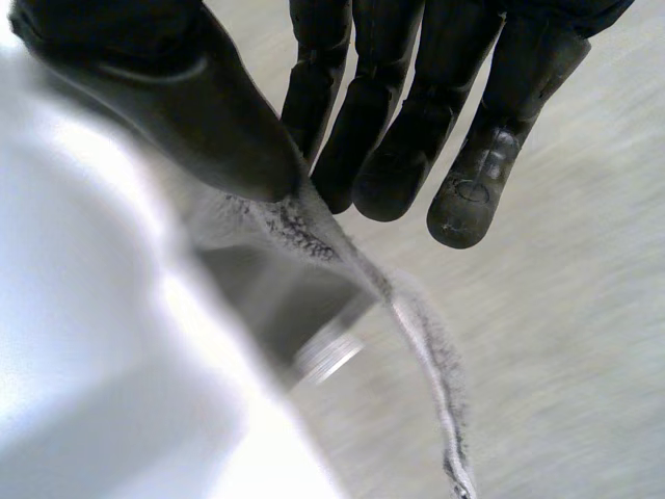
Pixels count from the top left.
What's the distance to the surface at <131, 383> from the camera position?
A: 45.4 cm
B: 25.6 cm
A: 45.4 cm
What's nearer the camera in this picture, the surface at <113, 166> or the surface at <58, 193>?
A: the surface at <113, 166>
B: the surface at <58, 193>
B: the surface at <58, 193>
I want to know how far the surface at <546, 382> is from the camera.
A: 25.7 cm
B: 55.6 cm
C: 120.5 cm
B: 55.6 cm
